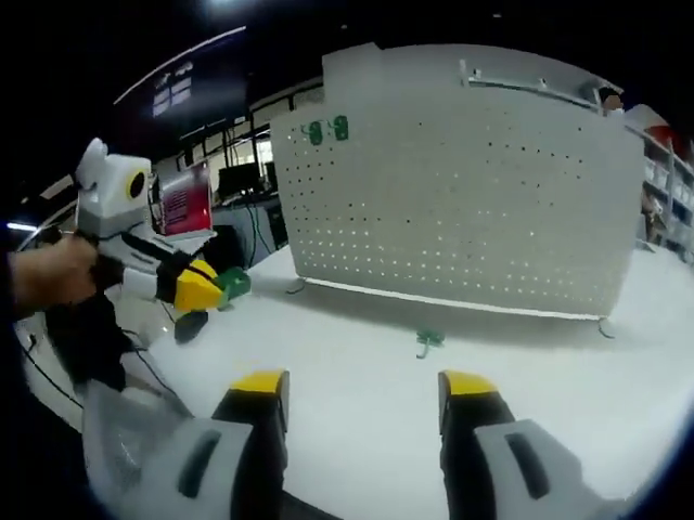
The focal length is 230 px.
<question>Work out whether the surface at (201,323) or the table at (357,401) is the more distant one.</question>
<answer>the surface at (201,323)</answer>
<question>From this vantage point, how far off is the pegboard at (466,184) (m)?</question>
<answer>about 0.295 m</answer>
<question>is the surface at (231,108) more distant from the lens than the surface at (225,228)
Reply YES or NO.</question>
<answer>NO</answer>
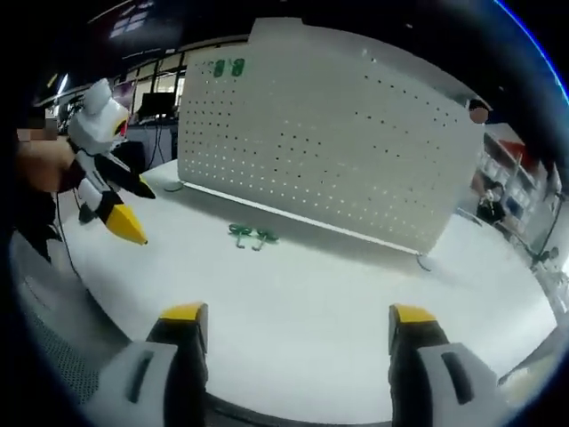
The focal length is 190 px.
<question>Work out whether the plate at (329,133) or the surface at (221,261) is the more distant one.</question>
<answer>the plate at (329,133)</answer>
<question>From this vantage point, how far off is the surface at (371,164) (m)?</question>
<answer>about 0.333 m</answer>
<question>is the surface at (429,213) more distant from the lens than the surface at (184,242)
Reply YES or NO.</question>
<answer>YES</answer>
